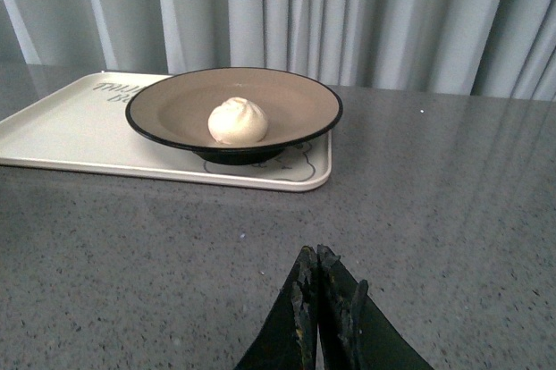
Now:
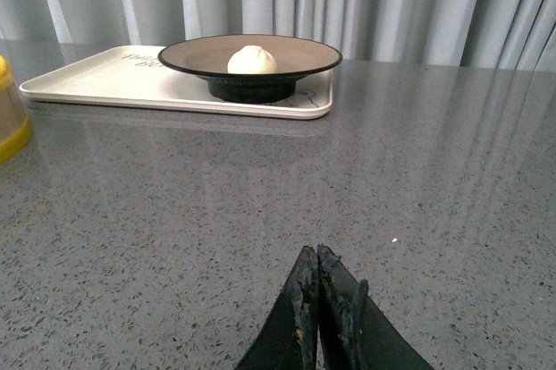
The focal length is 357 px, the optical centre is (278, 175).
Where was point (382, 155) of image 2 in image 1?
[392, 255]
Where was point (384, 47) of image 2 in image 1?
[388, 73]
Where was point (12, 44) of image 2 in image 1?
out of view
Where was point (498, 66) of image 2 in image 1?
[513, 95]
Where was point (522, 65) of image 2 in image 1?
[539, 95]
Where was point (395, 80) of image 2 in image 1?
[401, 120]
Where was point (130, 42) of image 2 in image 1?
[105, 63]
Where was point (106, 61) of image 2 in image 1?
[76, 92]
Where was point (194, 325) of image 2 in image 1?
out of view
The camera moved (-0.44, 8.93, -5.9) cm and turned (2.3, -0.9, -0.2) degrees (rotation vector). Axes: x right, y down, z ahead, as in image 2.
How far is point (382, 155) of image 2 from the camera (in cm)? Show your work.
Same point in image 1: (392, 255)
Lens distortion: small
With the camera's turn undone = (392, 255) rotated by (-2.3, 0.9, 0.2) degrees = (399, 271)
Shift in y = 271 - 155 = 116 px
Pixels from centre = 271 - 175 = 96 px
Depth = (focal length · move down - pixels from centre · move ahead) / shift = (357 · 8.93 - 96 · (-5.9)) / 116 = (3188.01 - (-566.4)) / 116 = 3754.41 / 116 = 32.4 cm
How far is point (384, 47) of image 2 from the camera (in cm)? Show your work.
Same point in image 1: (388, 73)
Lens distortion: small
With the camera's turn undone = (388, 73) rotated by (-2.3, 0.9, 0.2) degrees = (393, 88)
Shift in y = 88 - 47 = 41 px
Pixels from centre = 88 - 175 = -87 px
Depth = (focal length · move down - pixels from centre · move ahead) / shift = (357 · 8.93 - (-87) · (-5.9)) / 41 = (3188.01 - 513.3) / 41 = 2674.71 / 41 = 65.2 cm
